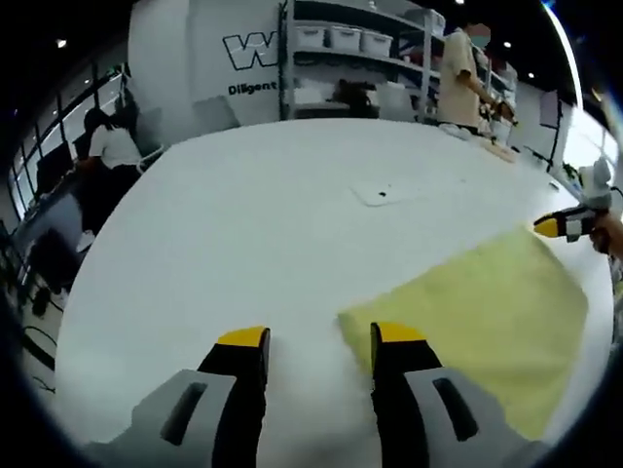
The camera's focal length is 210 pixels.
- Euclidean the white table @ (252, 223)–the spot at pixel (157, 143): 162.5 cm.
- the small white sheet @ (384, 192) / the pale yellow garment @ (477, 322) distance: 21.0 cm.
- the spot at pixel (186, 121) → the spot at pixel (356, 353) length: 171.0 cm.
- lens-to-white table @ (252, 223) distance: 22.5 cm.
- spatial distance the spot at pixel (340, 224) to the spot at pixel (250, 180): 17.0 cm.
- farther item, the pale yellow garment @ (477, 322) vs the small white sheet @ (384, 192): The small white sheet.
- 3D distance between the spot at pixel (307, 66) and the spot at pixel (274, 352): 253.3 cm.
- the spot at pixel (340, 224) camera range: 22.4 cm.
